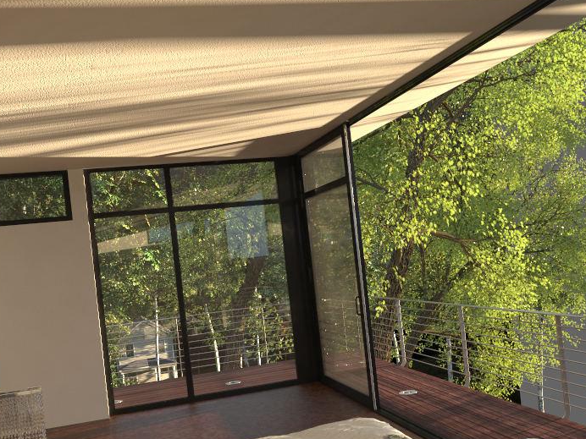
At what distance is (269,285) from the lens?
814cm

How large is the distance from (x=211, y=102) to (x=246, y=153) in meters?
2.94

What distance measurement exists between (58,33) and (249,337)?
6.00 m

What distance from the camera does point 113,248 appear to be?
7.81m

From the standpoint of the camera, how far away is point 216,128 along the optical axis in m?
4.98

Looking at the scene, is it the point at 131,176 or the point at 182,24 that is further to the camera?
the point at 131,176

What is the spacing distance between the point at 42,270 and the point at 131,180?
123 cm

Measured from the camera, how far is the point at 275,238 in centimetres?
819

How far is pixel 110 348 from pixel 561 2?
570 centimetres

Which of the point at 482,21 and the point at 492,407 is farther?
the point at 492,407

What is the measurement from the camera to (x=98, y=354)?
7598mm

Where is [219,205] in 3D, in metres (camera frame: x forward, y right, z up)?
(8.07, -0.76, 0.15)

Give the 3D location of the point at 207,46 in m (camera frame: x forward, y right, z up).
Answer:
(2.88, -0.32, 0.65)

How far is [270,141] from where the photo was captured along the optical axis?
6506mm

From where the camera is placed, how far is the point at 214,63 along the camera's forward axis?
3189mm

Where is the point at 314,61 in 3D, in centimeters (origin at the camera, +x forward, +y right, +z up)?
(361, 11, 76)

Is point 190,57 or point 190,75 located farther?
point 190,75

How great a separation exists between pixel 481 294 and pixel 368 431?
32.4 feet

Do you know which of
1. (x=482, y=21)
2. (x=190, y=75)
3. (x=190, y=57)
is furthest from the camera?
(x=482, y=21)

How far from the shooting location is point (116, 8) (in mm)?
2229

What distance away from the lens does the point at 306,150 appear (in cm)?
773

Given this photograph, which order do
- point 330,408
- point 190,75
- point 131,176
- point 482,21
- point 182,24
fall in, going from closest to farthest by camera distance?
point 182,24, point 190,75, point 482,21, point 330,408, point 131,176

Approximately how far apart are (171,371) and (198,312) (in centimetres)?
66
